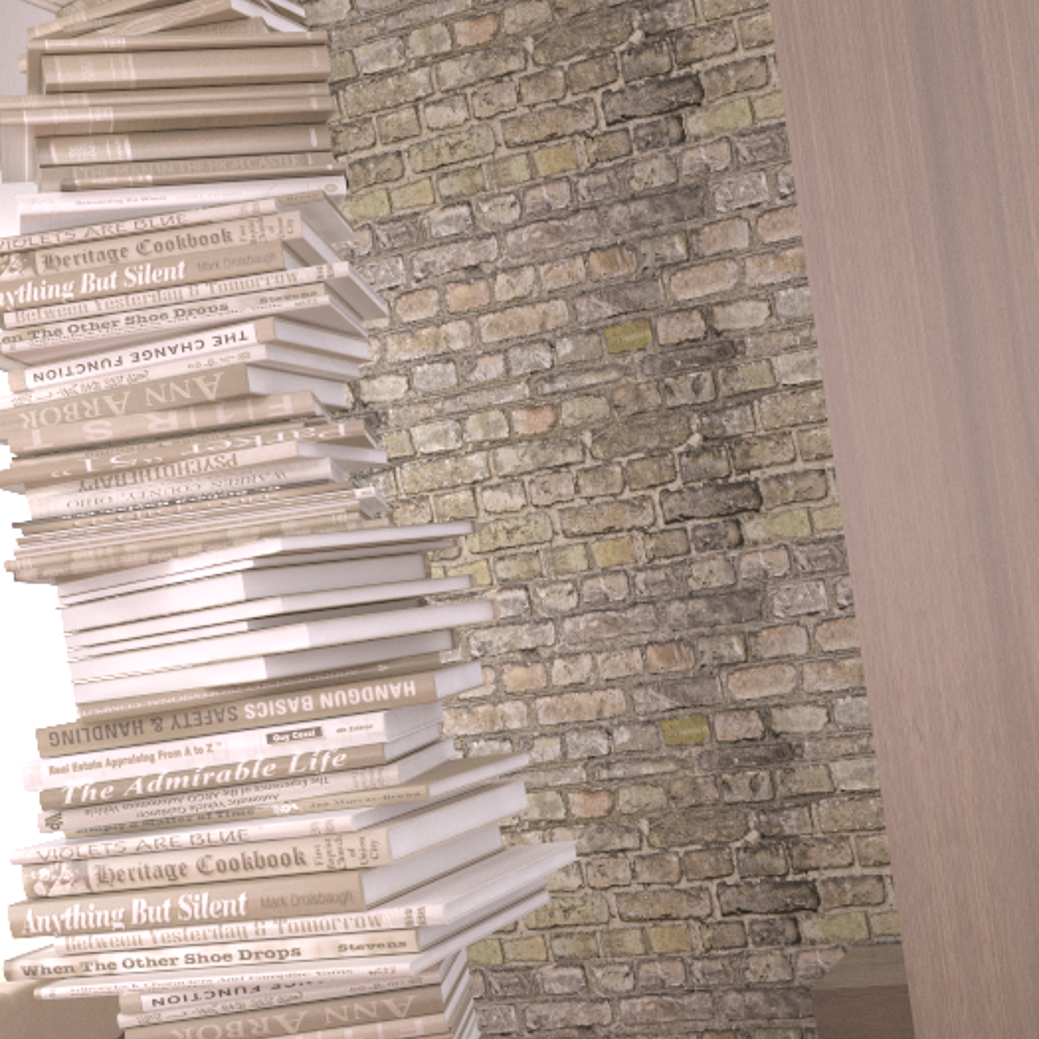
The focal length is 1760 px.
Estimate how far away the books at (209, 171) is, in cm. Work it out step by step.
Edge pixels: (39, 180), (335, 163)
Real size ≈ 39.9 cm
Size in pixels = sqrt((335 - 39)^2 + (180 - 163)^2) = 296 px
Distance from the camera = focal length * real size / size in pixels = 1760 * 39.9 / 296 = 237.2 cm
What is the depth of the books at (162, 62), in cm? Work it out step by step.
Edge pixels: (31, 66), (328, 53)
Real size ≈ 39.2 cm
Size in pixels = sqrt((328 - 31)^2 + (66 - 53)^2) = 297 px
Distance from the camera = focal length * real size / size in pixels = 1760 * 39.2 / 297 = 232.3 cm
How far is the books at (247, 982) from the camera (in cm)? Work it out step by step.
Edge pixels: (79, 993), (453, 956)
Real size ≈ 49.6 cm
Size in pixels = sqrt((453 - 79)^2 + (993 - 956)^2) = 376 px
Distance from the camera = focal length * real size / size in pixels = 1760 * 49.6 / 376 = 232.2 cm
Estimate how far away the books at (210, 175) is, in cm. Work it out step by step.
Edge pixels: (39, 180), (337, 164)
Real size ≈ 39.5 cm
Size in pixels = sqrt((337 - 39)^2 + (180 - 164)^2) = 298 px
Distance from the camera = focal length * real size / size in pixels = 1760 * 39.5 / 298 = 233.3 cm
